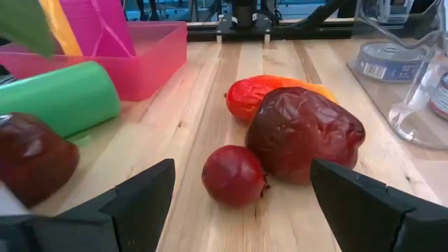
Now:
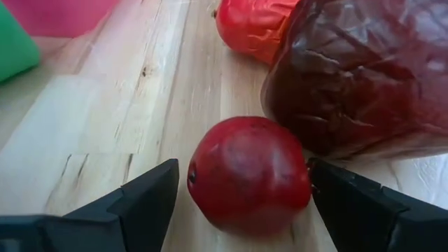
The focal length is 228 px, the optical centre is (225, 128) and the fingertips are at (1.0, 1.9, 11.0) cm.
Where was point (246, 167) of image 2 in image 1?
[229, 164]
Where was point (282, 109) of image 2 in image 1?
[251, 145]
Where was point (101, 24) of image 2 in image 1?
[155, 95]
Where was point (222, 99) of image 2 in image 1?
[225, 143]
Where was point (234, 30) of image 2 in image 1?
[235, 105]
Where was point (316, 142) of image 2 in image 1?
[268, 166]
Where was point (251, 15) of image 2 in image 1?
[244, 97]
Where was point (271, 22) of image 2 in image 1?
[254, 102]
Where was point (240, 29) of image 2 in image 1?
[238, 104]
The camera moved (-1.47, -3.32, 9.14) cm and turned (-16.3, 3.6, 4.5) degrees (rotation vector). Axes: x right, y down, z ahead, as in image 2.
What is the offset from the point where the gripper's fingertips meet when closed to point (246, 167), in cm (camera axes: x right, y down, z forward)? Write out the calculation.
In image 1: (229, 164)
Lens distortion: small
Corrected for the turn = (229, 164) rotated by (16.3, -3.6, -4.5) degrees = (215, 99)
Parallax in y = 99 − 167 = -68 px
Pixels from centre = 99 − 128 = -29 px
Depth = (focal length × move down − pixels from centre × move ahead) ÷ parallax = (228 × (-3.32) − (-29) × 9.14) ÷ (-68) = (-756.96 − (-265.06)) ÷ (-68) = -491.9 ÷ (-68) = 7.2 cm
Right of the camera = (x − centre x) × depth ÷ focal length = (246 − 225) × 7.2 ÷ 228 = 0.7 cm
Down from the camera = (y − centre y) × depth ÷ focal length = (167 − 128) × 7.2 ÷ 228 = 1.2 cm
From the fingertips = (right, down, depth) − fingertips = (0.7, 1.2, 7.2) − (1.0, 1.9, 11.0) = (-0.3, -0.7, -3.8) cm
Between the fingers? no
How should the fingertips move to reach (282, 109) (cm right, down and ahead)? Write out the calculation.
In image 1: (251, 145)
Lens distortion: small
Corrected for the turn = (251, 145) rotated by (16.3, -3.6, -4.5) degrees = (236, 78)
Parallax in x = 236 − 282 = -46 px
Pixels from centre = 236 − 225 = 11 px
Depth = (focal length × move right − pixels from centre × move ahead) ÷ parallax = (228 × (-1.47) − 11 × 9.14) ÷ (-46) = (-335.16 − 100.54) ÷ (-46) = -435.7 ÷ (-46) = 9.5 cm
Right of the camera = (x − centre x) × depth ÷ focal length = (282 − 225) × 9.5 ÷ 228 = 2.4 cm
Down from the camera = (y − centre y) × depth ÷ focal length = (109 − 128) × 9.5 ÷ 228 = -0.8 cm
From the fingertips = (right, down, depth) − fingertips = (2.4, -0.8, 9.5) − (1.0, 1.9, 11.0) = (1.4, -2.7, -1.5) cm
Between the fingers? no
